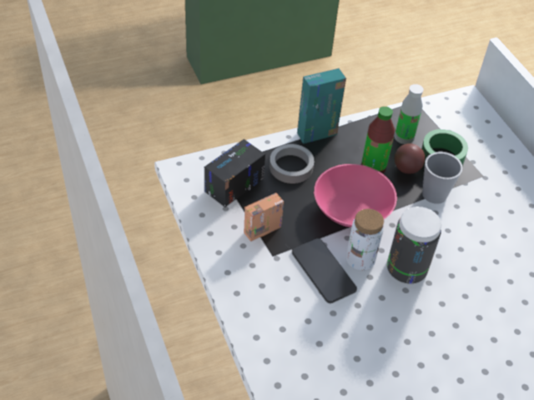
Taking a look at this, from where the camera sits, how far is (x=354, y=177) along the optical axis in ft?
5.74

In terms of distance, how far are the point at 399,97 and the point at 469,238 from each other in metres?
1.78

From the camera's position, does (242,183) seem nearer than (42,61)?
No

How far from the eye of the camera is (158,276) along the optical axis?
2.72m

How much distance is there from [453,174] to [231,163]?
47.7cm

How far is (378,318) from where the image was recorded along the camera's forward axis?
1.54m

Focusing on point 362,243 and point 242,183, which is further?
point 242,183

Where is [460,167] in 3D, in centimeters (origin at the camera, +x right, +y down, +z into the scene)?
(40.8, -6.9, 169.0)

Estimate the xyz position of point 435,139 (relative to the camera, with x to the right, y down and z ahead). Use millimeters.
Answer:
(384, -138, 1833)

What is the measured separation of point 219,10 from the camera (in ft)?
10.23

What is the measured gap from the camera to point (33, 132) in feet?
10.29

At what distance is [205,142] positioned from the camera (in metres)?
3.15

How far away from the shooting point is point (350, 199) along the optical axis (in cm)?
173.3

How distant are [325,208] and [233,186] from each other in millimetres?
201

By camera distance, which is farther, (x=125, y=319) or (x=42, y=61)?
(x=42, y=61)

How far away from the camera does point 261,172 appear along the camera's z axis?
1.74 meters

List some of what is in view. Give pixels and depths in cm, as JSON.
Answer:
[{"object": "bowl", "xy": [354, 192], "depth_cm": 174.5}]

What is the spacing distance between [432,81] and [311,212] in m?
1.94
